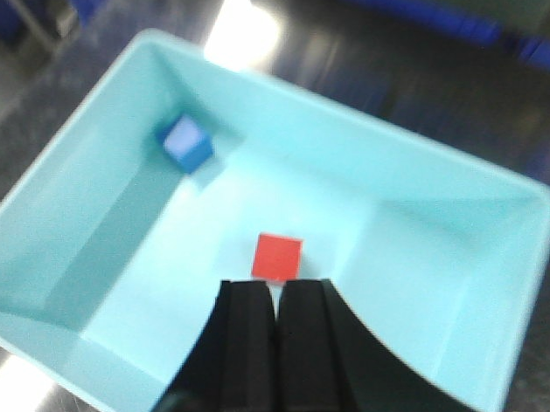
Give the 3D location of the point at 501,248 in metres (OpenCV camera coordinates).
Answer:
(0.163, 0.030, 0.316)

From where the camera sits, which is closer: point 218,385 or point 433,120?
point 218,385

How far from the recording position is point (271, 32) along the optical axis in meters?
0.479

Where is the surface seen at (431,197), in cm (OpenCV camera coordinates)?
(12.4, -0.7, 34.6)

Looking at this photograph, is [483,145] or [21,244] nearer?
[21,244]

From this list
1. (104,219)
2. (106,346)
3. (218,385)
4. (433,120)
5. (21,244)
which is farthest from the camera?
(433,120)

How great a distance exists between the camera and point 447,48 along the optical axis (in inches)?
18.30

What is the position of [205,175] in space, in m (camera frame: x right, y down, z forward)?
(-0.064, -0.028, 0.405)

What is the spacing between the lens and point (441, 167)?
1.012ft

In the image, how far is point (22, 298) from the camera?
1.094 feet

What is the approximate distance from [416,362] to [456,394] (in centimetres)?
5.7

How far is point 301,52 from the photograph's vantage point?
0.467m

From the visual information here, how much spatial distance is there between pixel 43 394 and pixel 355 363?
34.5 cm

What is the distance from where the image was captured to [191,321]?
1.168ft

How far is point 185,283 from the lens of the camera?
367mm

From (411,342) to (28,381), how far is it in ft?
0.989

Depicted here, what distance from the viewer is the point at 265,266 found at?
33.2 cm

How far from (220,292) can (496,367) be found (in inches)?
8.30

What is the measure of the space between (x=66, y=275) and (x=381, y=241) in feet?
0.881

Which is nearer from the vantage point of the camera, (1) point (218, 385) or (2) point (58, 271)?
(1) point (218, 385)

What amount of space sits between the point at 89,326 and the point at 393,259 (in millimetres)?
255

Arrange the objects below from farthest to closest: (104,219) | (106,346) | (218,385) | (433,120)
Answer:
(433,120), (104,219), (106,346), (218,385)

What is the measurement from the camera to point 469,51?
0.462m
